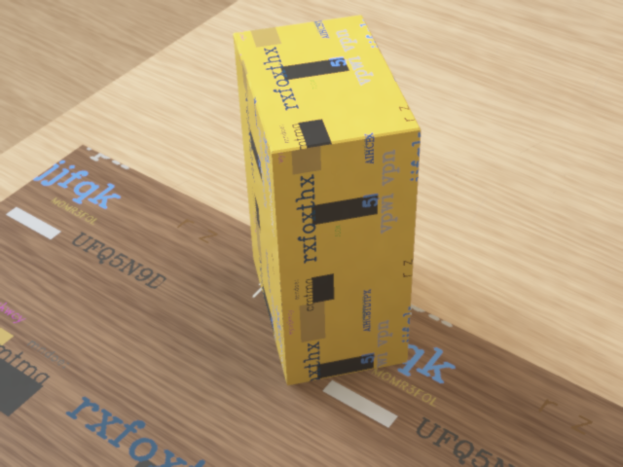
depth of the spot at (372,76)
Answer: Relative to the camera, the spot at (372,76) sits at a depth of 43.6 cm.
Next: the spot at (586,350) or the spot at (46,194), which is closer to the camera?
Answer: Of the spot at (586,350) and the spot at (46,194), the camera is closer to the spot at (586,350).
Depth estimate for the box at (329,194), please.
Answer: Measured from the camera, the box at (329,194) is 42.0 cm away.
Between the spot at (412,143) and the spot at (422,82), which is at greater depth?
Answer: Of the pair the spot at (412,143) and the spot at (422,82), the one farther out is the spot at (422,82).
